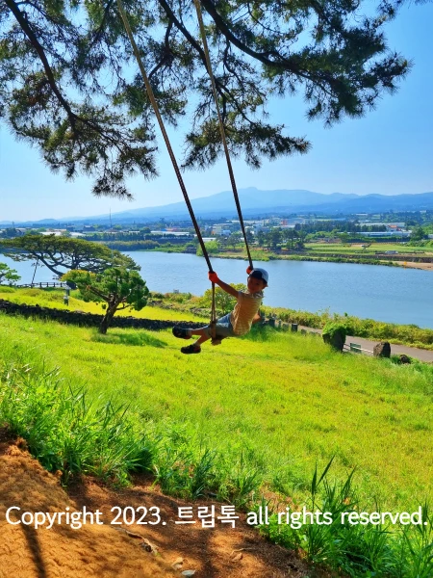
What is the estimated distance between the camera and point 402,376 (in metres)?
10.8

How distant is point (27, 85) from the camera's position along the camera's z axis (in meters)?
4.83

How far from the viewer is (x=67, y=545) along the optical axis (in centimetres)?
159

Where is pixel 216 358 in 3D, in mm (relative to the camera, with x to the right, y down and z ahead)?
(-11, 1656, 10062)

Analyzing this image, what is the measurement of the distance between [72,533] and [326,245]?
258 feet

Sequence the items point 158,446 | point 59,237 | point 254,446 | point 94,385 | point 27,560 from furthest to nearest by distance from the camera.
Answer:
1. point 59,237
2. point 94,385
3. point 254,446
4. point 158,446
5. point 27,560

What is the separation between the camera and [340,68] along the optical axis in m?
3.97

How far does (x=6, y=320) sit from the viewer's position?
30.7ft

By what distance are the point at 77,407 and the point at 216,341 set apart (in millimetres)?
1131

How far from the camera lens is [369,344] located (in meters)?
18.9

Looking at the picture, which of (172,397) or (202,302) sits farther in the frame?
(202,302)

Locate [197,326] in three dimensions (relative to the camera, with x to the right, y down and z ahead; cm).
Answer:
(-80, 157, 1800)

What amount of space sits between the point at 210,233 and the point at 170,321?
165 feet

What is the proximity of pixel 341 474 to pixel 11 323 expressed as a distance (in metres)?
7.38

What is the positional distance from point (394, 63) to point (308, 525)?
4.09 meters

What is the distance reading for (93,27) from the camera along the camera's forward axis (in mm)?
4359

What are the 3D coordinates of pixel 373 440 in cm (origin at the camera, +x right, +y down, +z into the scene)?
(213, 205, 575)

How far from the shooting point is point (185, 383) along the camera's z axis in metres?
6.77

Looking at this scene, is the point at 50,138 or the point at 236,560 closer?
the point at 236,560

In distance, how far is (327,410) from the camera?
692 centimetres

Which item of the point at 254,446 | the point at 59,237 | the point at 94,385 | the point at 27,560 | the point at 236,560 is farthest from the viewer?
the point at 59,237

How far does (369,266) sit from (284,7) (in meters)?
55.9

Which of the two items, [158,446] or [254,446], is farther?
[254,446]
